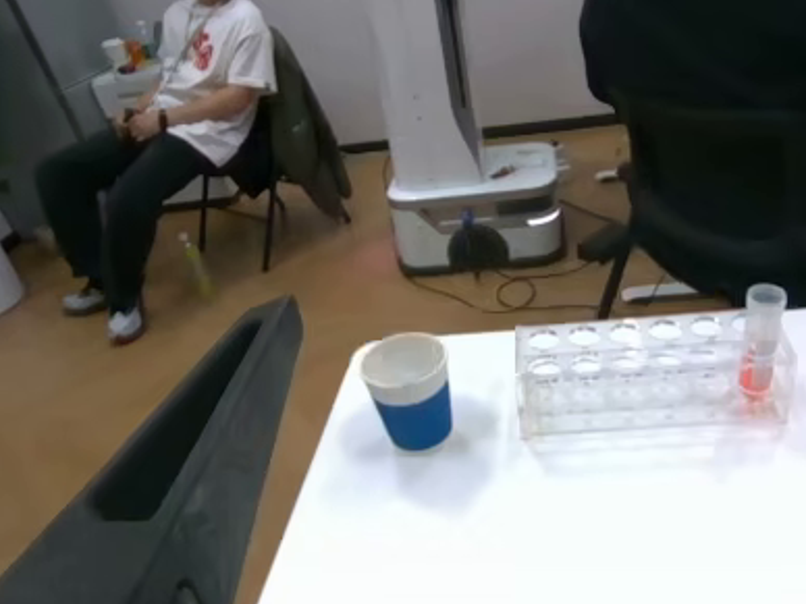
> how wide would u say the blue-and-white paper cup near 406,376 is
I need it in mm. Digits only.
63
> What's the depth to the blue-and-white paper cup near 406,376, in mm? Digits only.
610
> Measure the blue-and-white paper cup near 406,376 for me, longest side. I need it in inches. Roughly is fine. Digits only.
4
